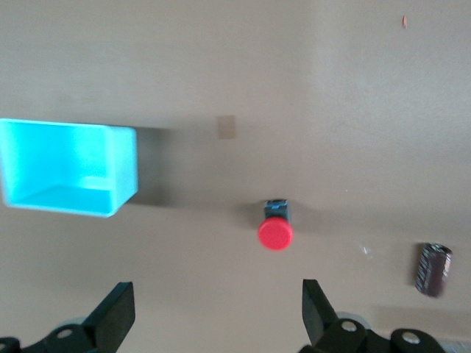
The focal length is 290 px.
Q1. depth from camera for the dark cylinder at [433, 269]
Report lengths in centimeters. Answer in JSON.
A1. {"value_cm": 35.3}

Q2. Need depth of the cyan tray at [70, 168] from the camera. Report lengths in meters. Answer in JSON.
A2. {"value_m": 0.412}

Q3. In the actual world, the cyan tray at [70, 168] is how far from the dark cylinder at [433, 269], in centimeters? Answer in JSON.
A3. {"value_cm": 50.7}

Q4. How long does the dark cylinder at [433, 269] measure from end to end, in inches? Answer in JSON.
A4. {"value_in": 2.6}

